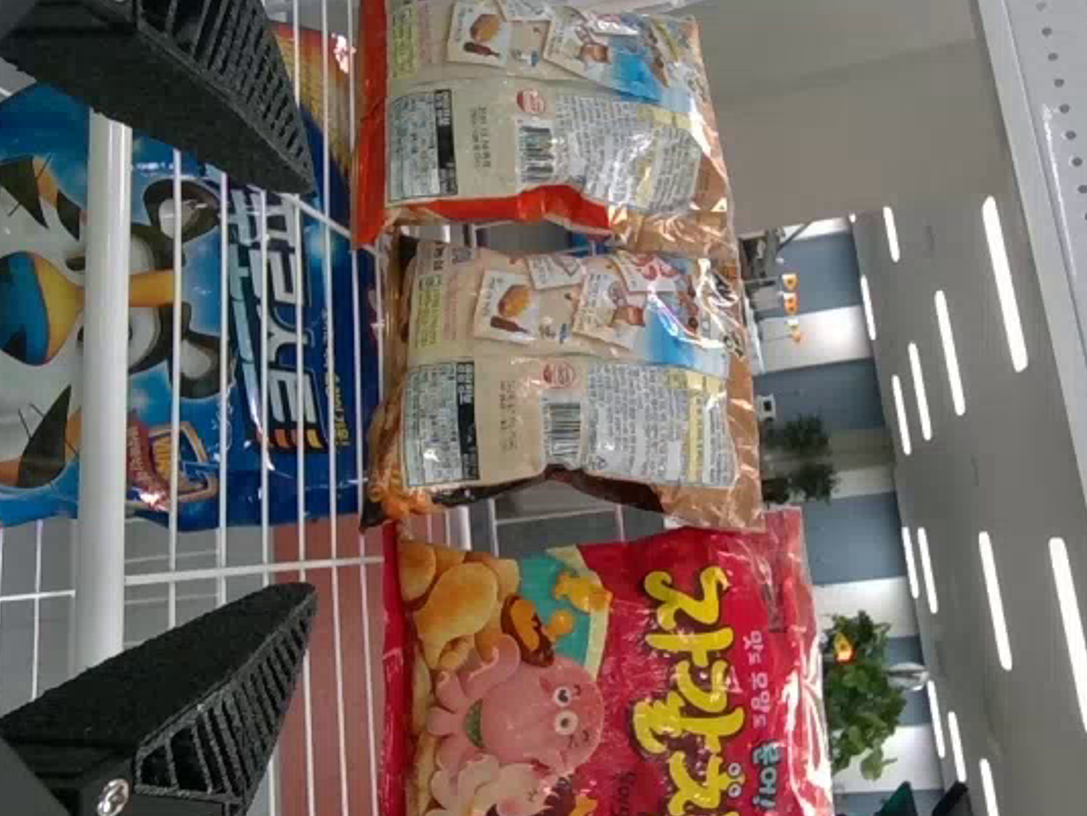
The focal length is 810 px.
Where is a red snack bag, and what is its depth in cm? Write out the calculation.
Location: (601, 703)
Opposite edges: (387, 692), (819, 692)
Size in the image = 819 − 387 = 432 px
Physical size ≈ 20.9 cm
Depth = focal length × physical size ÷ size in the image = 810 × 20.9 ÷ 432 = 39.2 cm
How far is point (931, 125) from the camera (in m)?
1.800
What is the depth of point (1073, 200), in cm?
43.1
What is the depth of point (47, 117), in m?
0.411
